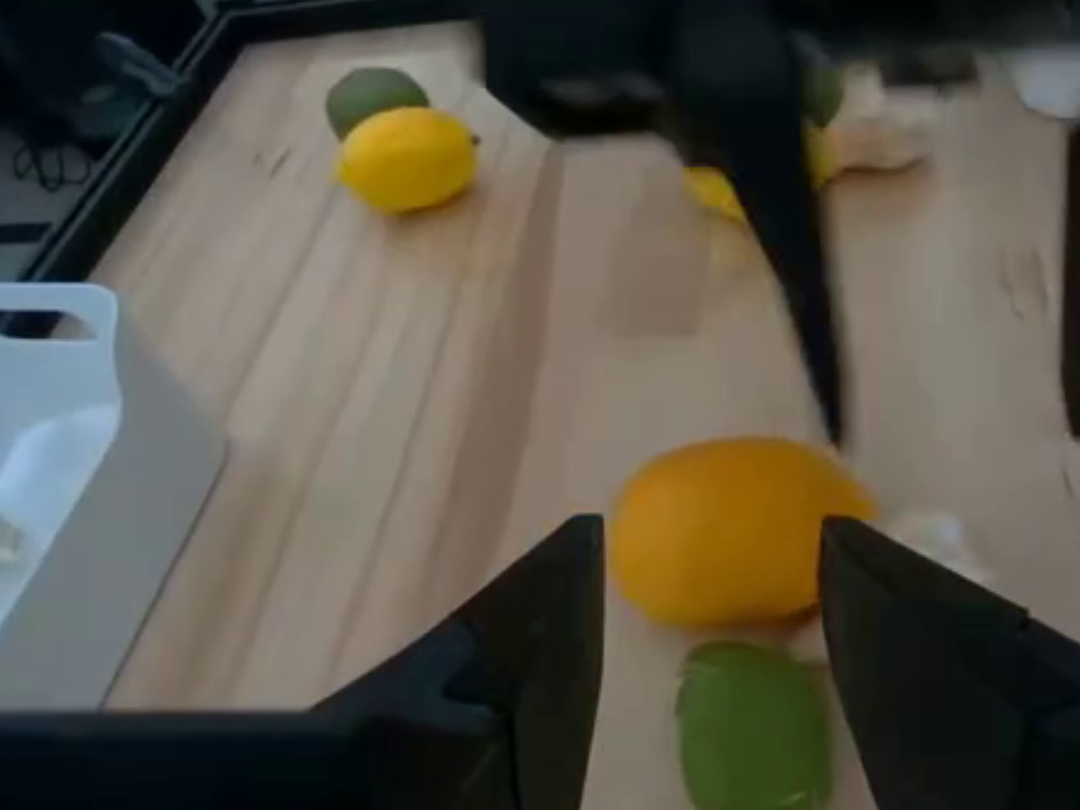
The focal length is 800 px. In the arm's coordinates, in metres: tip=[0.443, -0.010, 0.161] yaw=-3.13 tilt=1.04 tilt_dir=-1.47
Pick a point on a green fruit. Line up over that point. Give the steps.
Green fruit: pixel (749, 698)
Where the gripper would land: (762, 788)
Offset right in the picture ≈ -0.002 m
Offset up in the picture ≈ 0.021 m
Picture right, in the arm's axes = (cos(yaw), sin(yaw)) = (cos(-3.13), sin(-3.13)) = (-1.000, -0.012)
Picture up, in the arm's axes = (-sin(yaw), cos(yaw)) = (0.012, -1.000)
Move = offset right * picture right + offset up * picture up = -0.002 * (-1.000, -0.012) + 0.021 * (0.012, -1.000) = (0.002, -0.021) m
Target = tip + move = (0.443, -0.010) + (0.002, -0.021) = (0.445, -0.031) m
Distance to move = sqrt(0.002^2 + (-0.021)^2) = 0.021 m
Lined up before the move (within 0.02 m)? 0.021 >= 0.02, so no
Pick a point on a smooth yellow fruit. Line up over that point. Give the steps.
Smooth yellow fruit: pixel (727, 501)
Where the gripper would land: (762, 788)
Offset right in the picture ≈ -0.002 m
Offset up in the picture ≈ 0.072 m
Picture right, in the arm's axes = (cos(yaw), sin(yaw)) = (cos(-3.13), sin(-3.13)) = (-1.000, -0.012)
Picture up, in the arm's axes = (-sin(yaw), cos(yaw)) = (0.012, -1.000)
Move = offset right * picture right + offset up * picture up = -0.002 * (-1.000, -0.012) + 0.072 * (0.012, -1.000) = (0.003, -0.072) m
Target = tip + move = (0.443, -0.010) + (0.003, -0.072) = (0.446, -0.082) m
Distance to move = sqrt(0.003^2 + (-0.072)^2) = 0.072 m
Lined up before the move (within 0.02 m)? 0.072 >= 0.02, so no
